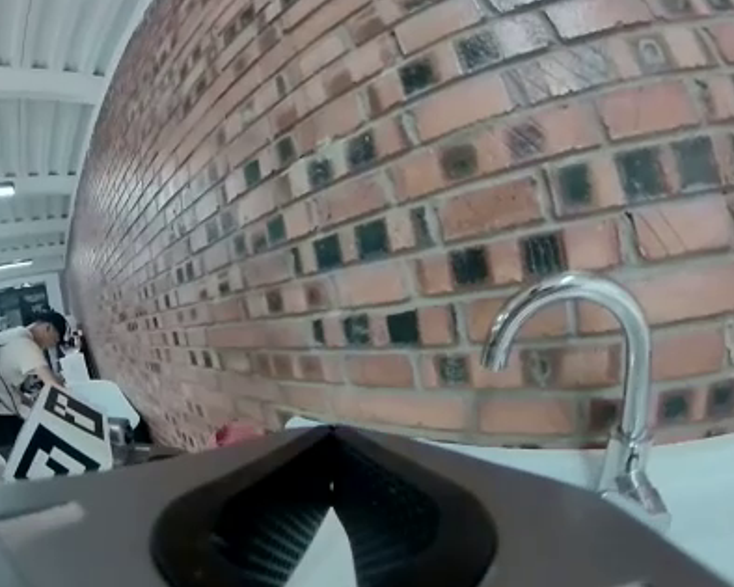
The point at <88, 222> closer than the point at <401, 368>? No.
Along the viewing direction, how far away is the point at <423, 38> in m? Digits only. 0.28
what is distance of the point at <515, 77> to the camera
(in m) Digits only. 0.25
does the point at <394, 209> sit closer to the lens than the point at <362, 388> does Yes.
How far is the point at <118, 368> from me, looking through this camera in m? Digits only. 1.53
